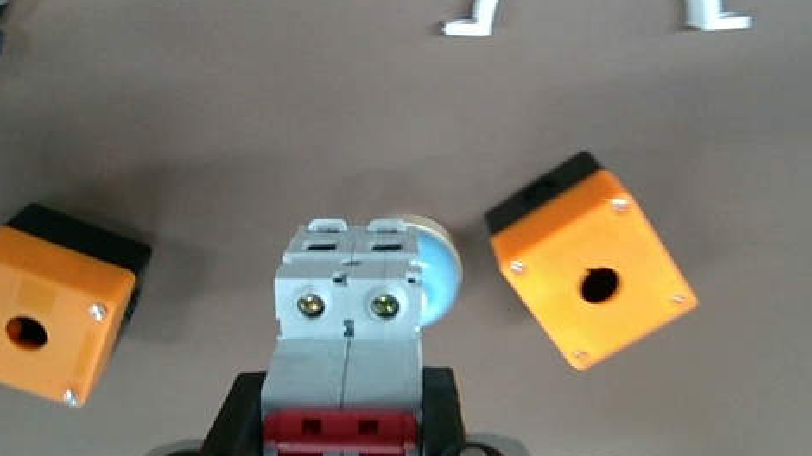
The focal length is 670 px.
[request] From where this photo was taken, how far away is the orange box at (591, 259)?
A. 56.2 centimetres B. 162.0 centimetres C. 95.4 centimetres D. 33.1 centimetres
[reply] D. 33.1 centimetres
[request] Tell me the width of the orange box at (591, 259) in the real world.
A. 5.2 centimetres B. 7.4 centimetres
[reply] B. 7.4 centimetres
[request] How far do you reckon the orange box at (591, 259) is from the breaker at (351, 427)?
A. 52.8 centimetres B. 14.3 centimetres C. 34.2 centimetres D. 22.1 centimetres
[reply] D. 22.1 centimetres
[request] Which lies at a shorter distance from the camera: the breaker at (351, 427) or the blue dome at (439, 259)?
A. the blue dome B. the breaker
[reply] B. the breaker
